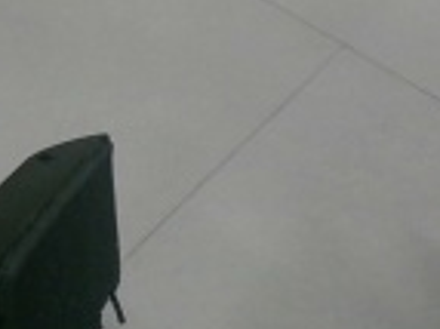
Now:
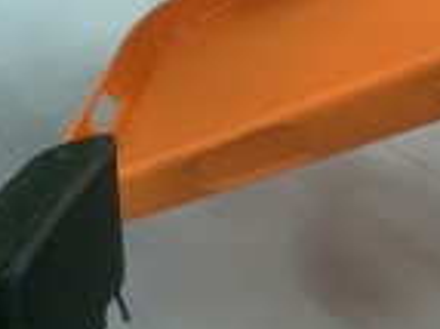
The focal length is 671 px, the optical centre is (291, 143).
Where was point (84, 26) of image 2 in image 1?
out of view
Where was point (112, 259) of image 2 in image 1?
on the gripper
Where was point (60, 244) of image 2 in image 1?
on the gripper
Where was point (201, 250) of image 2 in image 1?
out of view
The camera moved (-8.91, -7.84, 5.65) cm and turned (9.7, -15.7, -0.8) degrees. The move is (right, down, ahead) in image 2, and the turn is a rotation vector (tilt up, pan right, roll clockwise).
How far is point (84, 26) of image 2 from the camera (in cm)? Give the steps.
Match in image 1: out of view, so can't triangulate
Depth by eye ≈ 32.0 cm
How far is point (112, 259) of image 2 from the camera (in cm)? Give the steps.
Match in image 1: it moves with the camera, so can't triangulate
Depth by eye ≈ 9.0 cm
